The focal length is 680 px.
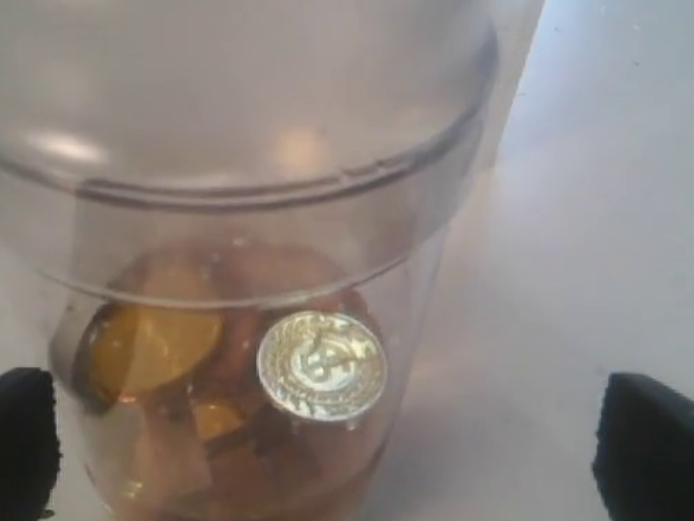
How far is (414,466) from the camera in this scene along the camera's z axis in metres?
0.223

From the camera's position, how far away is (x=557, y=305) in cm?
27.8

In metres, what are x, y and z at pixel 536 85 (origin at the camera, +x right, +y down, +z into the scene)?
(0.111, -0.103, 0.402)

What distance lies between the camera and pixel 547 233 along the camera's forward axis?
309 millimetres

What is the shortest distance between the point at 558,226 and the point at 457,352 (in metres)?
0.092

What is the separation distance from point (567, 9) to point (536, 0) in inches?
8.90

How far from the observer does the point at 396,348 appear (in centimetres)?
25.6

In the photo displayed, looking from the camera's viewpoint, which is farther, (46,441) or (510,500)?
(510,500)

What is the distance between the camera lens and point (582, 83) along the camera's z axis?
1.330 feet

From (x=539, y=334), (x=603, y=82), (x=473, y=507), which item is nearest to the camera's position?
(x=473, y=507)

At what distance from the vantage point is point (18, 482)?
4.13 inches

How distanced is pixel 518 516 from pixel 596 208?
0.533 ft

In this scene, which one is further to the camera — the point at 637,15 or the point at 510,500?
the point at 637,15

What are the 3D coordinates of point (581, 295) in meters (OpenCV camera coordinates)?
(0.094, 0.014, 0.282)

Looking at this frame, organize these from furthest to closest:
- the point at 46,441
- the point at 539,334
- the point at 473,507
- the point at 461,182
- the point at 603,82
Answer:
1. the point at 603,82
2. the point at 461,182
3. the point at 539,334
4. the point at 473,507
5. the point at 46,441

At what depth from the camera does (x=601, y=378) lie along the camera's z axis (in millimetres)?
254

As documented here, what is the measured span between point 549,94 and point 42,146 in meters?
0.274

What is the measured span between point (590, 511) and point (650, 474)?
0.123 meters

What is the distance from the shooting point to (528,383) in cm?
25.0

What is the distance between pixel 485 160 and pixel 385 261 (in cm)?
8.7

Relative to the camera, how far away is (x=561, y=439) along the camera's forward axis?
9.24 inches

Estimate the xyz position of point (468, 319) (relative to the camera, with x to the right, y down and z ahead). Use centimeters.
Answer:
(4.7, 2.3, 26.8)
